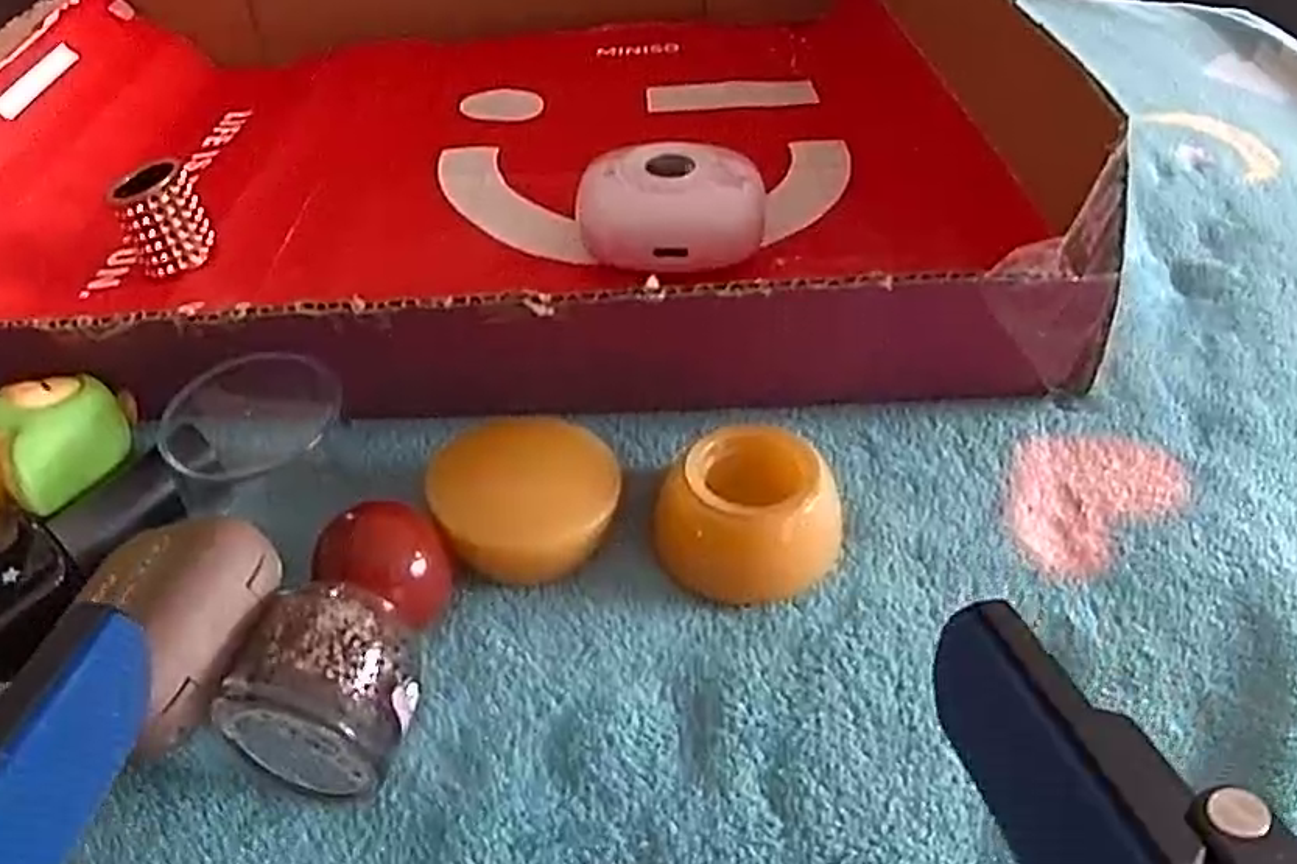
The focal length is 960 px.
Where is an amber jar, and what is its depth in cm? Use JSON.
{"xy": [749, 512], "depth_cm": 16.6}
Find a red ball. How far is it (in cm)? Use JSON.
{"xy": [382, 561], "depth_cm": 16.3}
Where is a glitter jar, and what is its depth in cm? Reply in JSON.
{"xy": [321, 688], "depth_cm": 13.9}
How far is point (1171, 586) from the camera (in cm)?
15.5
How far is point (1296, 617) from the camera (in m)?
0.138
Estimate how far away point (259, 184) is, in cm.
32.7
